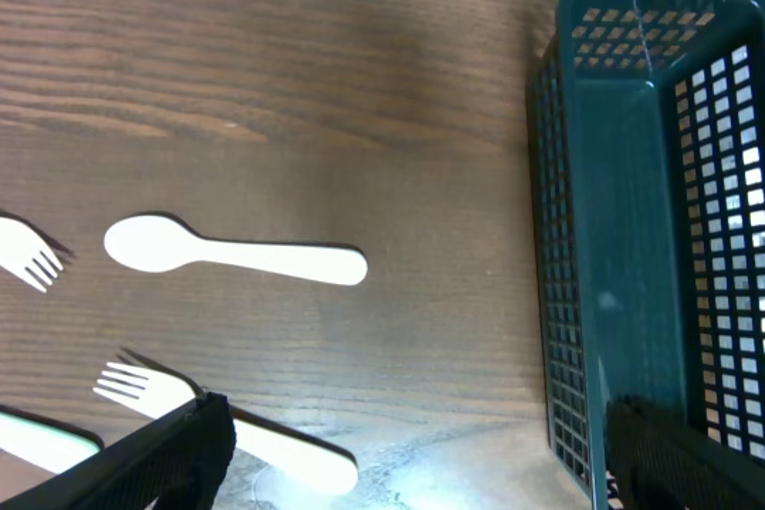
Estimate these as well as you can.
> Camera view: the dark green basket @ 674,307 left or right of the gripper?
From what I can see, right.
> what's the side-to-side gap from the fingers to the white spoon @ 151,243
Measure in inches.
My estimate is 6.4 in to the left.
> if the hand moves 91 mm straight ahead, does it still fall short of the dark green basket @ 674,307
Yes.
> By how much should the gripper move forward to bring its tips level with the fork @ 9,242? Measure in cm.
17.6 cm more.
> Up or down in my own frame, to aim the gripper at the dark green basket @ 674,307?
You'd move down.
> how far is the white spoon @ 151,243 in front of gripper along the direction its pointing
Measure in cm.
Approx. 18.7 cm.
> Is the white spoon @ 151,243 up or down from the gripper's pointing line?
Shift down.
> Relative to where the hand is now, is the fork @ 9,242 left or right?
left
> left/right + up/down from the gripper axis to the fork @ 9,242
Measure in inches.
It's 9.5 in to the left and 1.6 in down.
